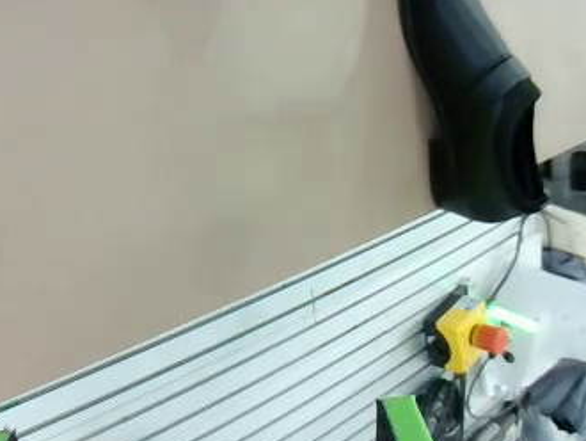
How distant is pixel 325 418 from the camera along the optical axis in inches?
29.84

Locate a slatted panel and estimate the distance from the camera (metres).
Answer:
(295, 381), 0.708 metres

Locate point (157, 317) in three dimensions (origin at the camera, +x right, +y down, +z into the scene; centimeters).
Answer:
(-8.5, 6.1, 39.8)

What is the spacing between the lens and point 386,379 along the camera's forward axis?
0.828 metres

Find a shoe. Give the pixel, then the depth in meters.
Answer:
(473, 70), 0.503 meters

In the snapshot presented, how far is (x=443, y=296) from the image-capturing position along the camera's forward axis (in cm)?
88.9

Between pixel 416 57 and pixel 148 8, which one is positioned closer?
pixel 148 8

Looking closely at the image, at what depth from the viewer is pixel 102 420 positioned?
0.541 metres

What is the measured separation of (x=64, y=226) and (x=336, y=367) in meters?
0.480

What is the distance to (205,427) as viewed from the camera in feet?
2.052

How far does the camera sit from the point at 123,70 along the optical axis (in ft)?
1.168

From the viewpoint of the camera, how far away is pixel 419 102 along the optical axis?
0.558 meters

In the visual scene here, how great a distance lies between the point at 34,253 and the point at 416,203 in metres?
0.350

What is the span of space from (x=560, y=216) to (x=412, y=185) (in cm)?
187.0

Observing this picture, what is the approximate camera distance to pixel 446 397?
0.911m

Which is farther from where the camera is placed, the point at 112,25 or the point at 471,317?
the point at 471,317

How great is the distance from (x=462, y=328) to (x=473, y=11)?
46.1 cm

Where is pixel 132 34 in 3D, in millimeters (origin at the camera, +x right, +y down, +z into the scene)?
(-91, -109, 356)
